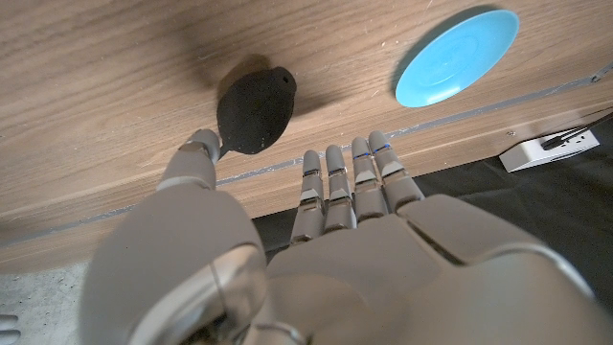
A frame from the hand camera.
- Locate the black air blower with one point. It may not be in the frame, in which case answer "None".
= (254,110)
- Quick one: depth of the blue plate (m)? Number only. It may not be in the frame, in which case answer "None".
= 0.196
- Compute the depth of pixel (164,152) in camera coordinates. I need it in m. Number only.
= 0.235
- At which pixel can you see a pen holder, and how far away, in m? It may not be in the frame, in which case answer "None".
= None
